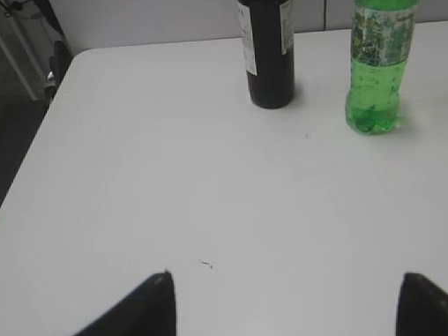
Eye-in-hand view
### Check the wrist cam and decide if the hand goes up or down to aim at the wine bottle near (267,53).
Up, in its own frame.

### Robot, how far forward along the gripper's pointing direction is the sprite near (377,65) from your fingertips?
Around 13 in forward.

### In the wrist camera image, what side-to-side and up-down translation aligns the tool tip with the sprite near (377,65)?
4 in right and 2 in up, then it's aligned.

